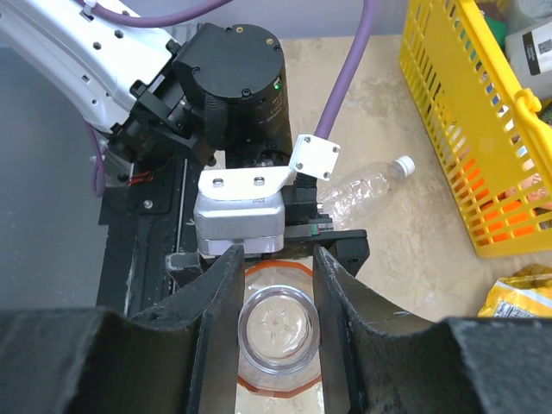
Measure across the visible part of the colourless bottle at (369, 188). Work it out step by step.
Real span ≈ 7.2 cm
Opposite edges: (358, 170), (381, 207)
Apparent span = √((381 − 358)² + (207 − 170)²) = 44 px
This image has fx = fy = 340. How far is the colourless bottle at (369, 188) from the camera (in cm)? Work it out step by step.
Depth = focal length × real span ÷ apparent span = 340 × 7.2 ÷ 44 = 55.6 cm
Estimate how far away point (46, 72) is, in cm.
35.7
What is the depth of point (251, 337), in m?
0.126
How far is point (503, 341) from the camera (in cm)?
3.2
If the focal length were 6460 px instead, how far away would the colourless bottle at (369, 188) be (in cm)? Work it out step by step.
Depth = focal length × real span ÷ apparent span = 6460 × 7.2 ÷ 44 = 1057.1 cm
